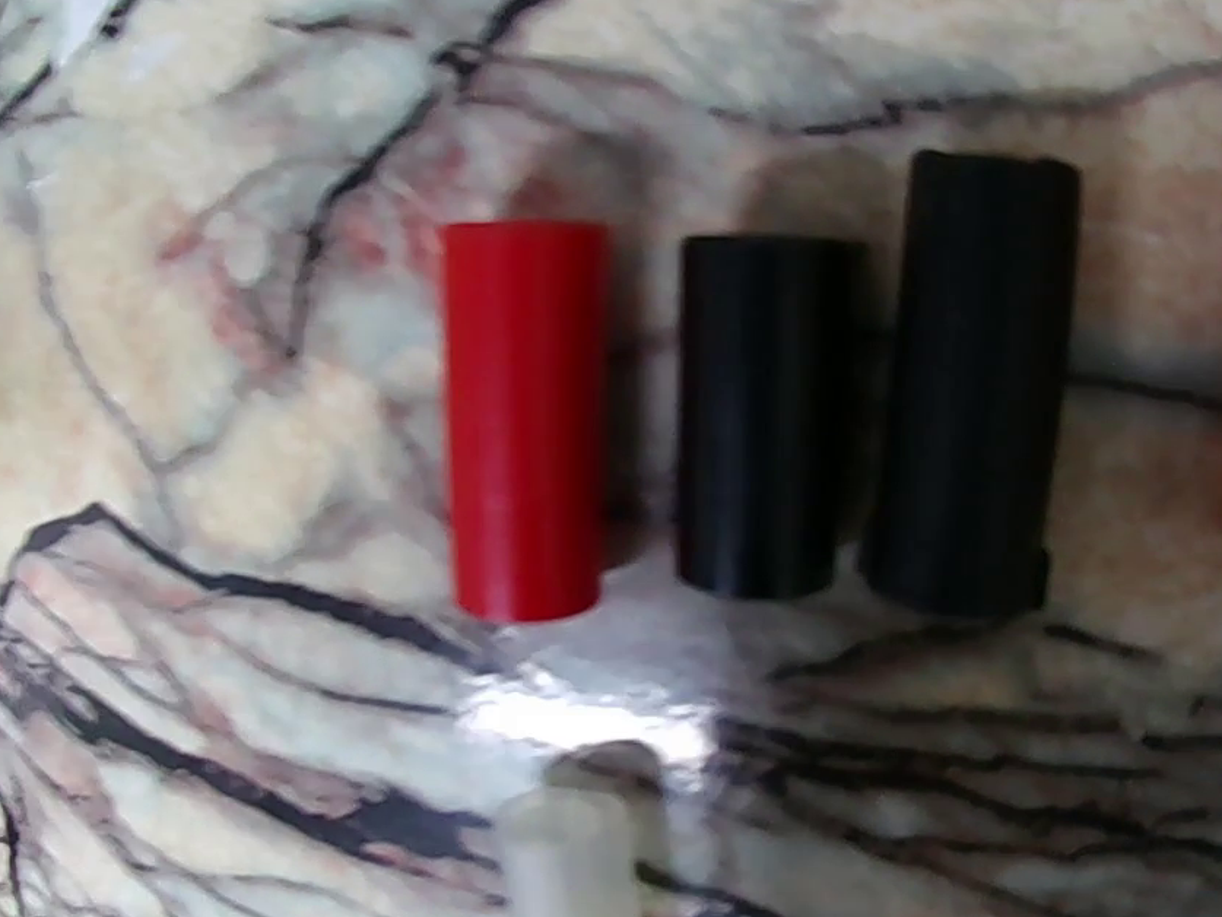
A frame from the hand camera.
Query: How long is the red cap seen at 526,419, as best you can tell?
A. 3.7 cm B. 0.9 cm C. 1.9 cm
Result: A
Query: How far does the red cap seen at 526,419 lie from the point of view of this shot?
A. 8.9 cm B. 4.9 cm C. 28.8 cm D. 16.0 cm
Result: A
Query: Compute the depth of the white cap seen at 570,894 in camera coordinates.
A. 28.4 cm B. 17.3 cm C. 46.4 cm D. 10.6 cm
Result: D
Query: For my lab report, what is the width of the red cap seen at 526,419?
A. 3.5 cm B. 1.6 cm
Result: B
Query: Give an estimate of the distance between the red cap seen at 526,419 and the white cap seen at 570,894.
A. 3.9 cm B. 5.6 cm
Result: B
